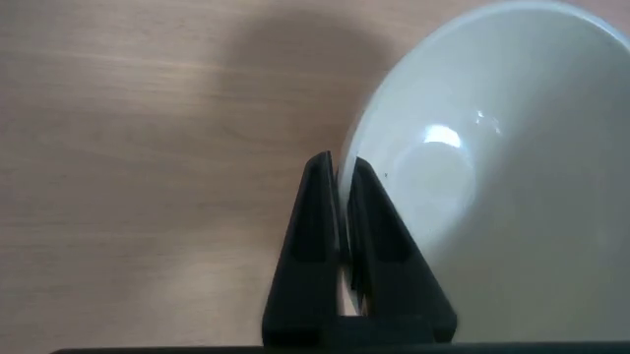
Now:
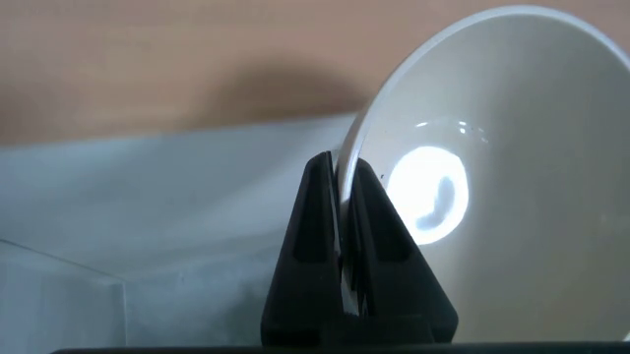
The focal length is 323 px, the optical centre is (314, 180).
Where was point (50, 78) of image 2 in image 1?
out of view
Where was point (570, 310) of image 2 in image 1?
out of view
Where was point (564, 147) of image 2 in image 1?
out of view
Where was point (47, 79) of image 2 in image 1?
out of view
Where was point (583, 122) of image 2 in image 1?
out of view
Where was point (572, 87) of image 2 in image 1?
out of view
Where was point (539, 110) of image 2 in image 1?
out of view
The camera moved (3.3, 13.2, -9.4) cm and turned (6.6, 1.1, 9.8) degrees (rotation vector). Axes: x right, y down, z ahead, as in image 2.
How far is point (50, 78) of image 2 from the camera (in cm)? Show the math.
Match in image 1: out of view, so can't triangulate
Estimated depth ≈ 17.6 cm
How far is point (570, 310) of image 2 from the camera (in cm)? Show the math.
Match in image 1: out of view, so can't triangulate
Estimated depth ≈ 14.2 cm
